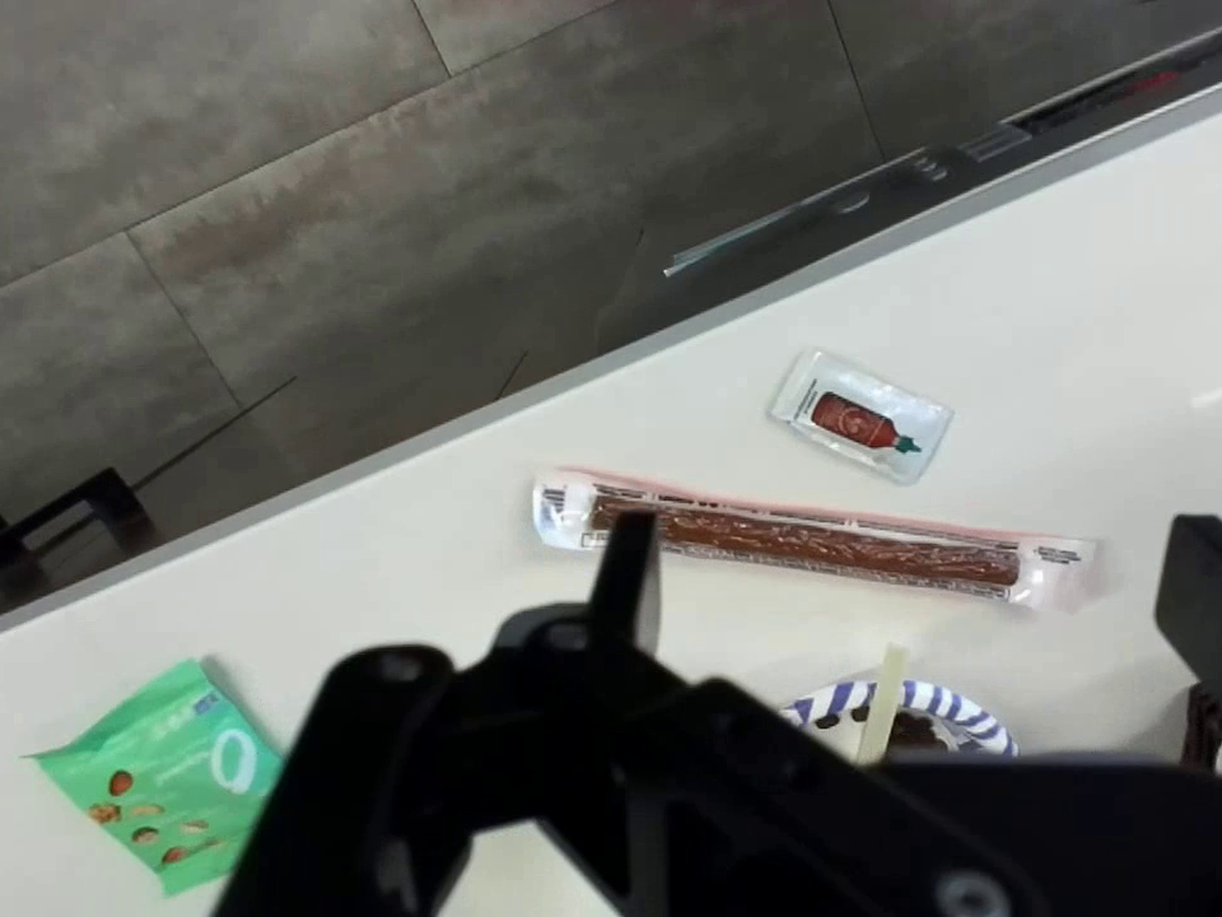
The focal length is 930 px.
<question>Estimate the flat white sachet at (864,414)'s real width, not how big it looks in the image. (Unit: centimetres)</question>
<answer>Something like 4 cm.</answer>
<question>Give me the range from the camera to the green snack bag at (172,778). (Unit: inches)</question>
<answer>Close to 17 in.</answer>
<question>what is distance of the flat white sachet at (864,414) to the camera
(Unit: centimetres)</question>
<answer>It's about 40 cm away.</answer>
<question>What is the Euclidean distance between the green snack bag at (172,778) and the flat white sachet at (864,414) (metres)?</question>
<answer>Estimated: 0.36 m.</answer>
